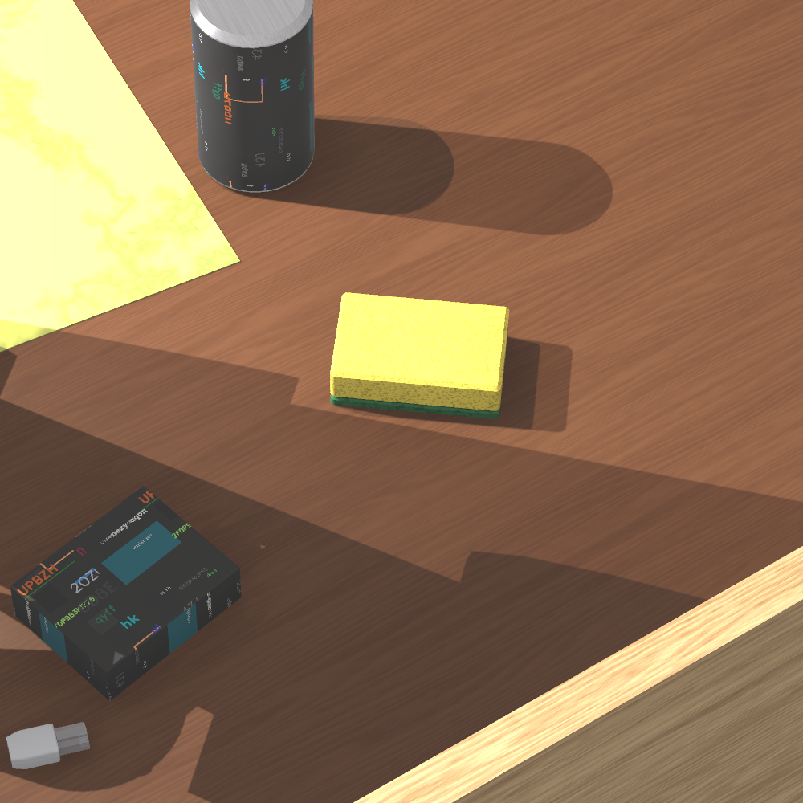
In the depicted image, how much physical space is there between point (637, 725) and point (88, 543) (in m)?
0.415

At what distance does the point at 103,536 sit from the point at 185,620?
6.2cm

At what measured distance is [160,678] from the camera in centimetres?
144.5

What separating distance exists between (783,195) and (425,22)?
0.243 m

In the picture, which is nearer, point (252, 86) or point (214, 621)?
point (214, 621)

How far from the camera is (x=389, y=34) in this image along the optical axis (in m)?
1.727

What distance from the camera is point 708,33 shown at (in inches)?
68.20

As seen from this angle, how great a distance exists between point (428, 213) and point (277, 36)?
0.147 m

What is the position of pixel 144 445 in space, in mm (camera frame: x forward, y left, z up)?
(1535, 134, -23)

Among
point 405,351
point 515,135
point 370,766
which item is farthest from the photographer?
point 515,135

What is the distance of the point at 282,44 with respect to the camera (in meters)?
1.558

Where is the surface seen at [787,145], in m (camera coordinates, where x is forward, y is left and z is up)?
(1.676, -0.221, 0.146)

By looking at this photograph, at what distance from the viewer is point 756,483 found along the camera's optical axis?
152.6cm

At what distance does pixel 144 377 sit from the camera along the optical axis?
1563mm

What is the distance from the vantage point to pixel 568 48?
172.2cm

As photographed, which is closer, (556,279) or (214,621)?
(214,621)

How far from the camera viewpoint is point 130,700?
1.437 meters
